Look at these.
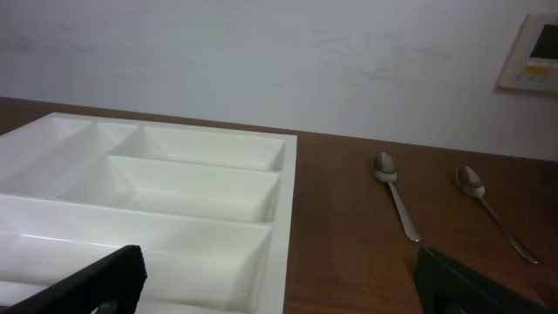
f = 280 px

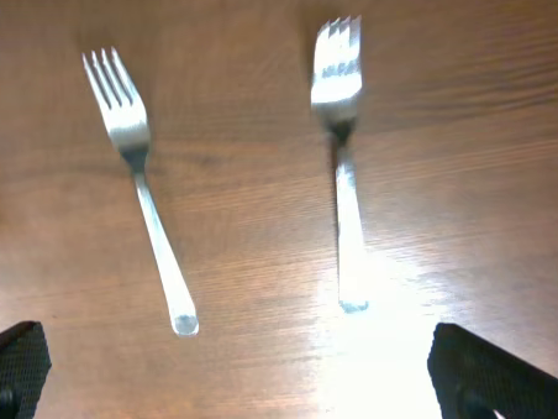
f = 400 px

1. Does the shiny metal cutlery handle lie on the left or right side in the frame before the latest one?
right
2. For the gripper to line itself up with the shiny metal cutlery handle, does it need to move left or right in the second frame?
left
